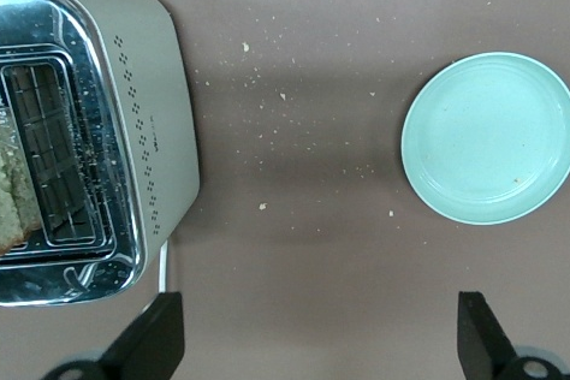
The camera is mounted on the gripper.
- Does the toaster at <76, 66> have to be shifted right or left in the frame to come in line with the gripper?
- Right
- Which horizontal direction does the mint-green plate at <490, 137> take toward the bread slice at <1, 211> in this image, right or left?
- Left
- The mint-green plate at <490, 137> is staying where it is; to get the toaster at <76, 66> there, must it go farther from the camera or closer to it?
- Farther
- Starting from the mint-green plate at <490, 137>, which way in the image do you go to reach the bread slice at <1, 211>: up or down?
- Down
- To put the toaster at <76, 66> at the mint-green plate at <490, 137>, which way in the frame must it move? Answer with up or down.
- Down
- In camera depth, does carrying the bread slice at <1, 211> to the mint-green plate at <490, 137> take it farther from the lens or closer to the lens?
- Farther
